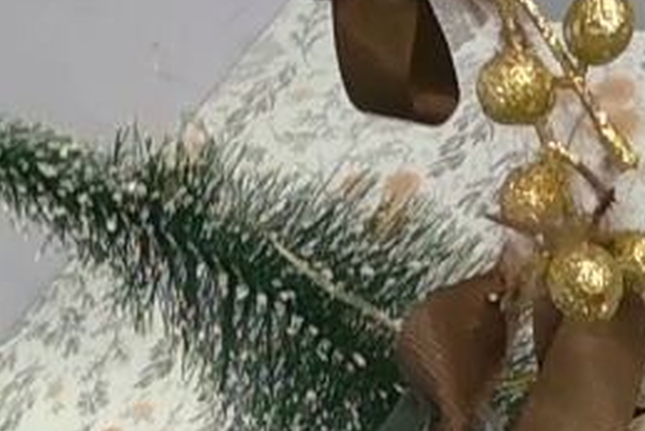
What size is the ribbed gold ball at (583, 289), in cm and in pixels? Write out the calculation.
Physical size ≈ 1.4 cm
Edge pixels: (583, 242), (583, 317)
Size in pixels = 317 - 242 = 75 px
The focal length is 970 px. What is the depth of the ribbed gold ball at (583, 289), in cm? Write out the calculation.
Depth = focal length · physical size / size in pixels = 970 · 1.4 / 75 = 18.1 cm
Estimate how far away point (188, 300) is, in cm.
21.0
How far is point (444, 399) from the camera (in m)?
0.131
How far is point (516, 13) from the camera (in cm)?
19.2
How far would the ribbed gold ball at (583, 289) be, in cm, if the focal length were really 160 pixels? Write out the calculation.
Depth = focal length · physical size / size in pixels = 160 · 1.4 / 75 = 3.0 cm
